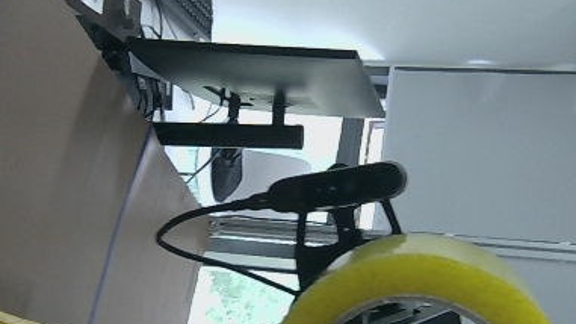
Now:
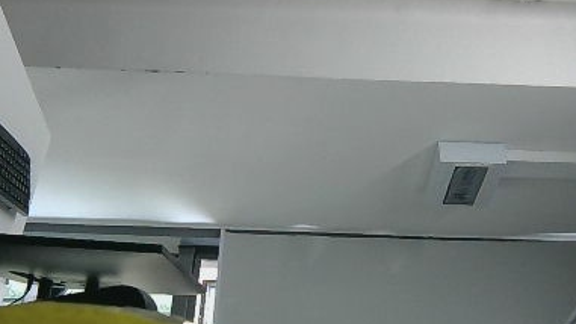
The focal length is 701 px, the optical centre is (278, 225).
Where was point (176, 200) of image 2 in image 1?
[345, 36]
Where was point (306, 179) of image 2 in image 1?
[486, 8]
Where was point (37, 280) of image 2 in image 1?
[227, 98]
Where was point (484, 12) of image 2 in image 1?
out of view
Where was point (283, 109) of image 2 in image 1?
out of view
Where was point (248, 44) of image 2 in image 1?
out of view
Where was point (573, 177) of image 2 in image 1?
out of view
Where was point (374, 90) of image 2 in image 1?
out of view
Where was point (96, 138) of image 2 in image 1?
out of view
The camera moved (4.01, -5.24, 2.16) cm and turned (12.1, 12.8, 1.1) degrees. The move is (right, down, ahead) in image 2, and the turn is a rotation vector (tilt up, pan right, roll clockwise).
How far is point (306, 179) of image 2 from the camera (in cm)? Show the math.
In image 1: (486, 8)
Lens distortion: small
With the camera's turn undone = (486, 8) rotated by (-12.1, -12.8, -1.1) degrees = (316, 166)
Disparity in y = 166 - 179 = -13 px
Pixels from centre = 166 - 225 = -59 px
Depth = (focal length * move down - pixels from centre * move ahead) / disparity = (701 * (-5.24) - (-59) * 2.16) / (-13) = (-3673.24 - (-127.44)) / (-13) = -3545.8 / (-13) = 272.8 cm
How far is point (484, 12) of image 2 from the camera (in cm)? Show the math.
In image 1: out of view, so can't triangulate
Depth ≈ 247.0 cm
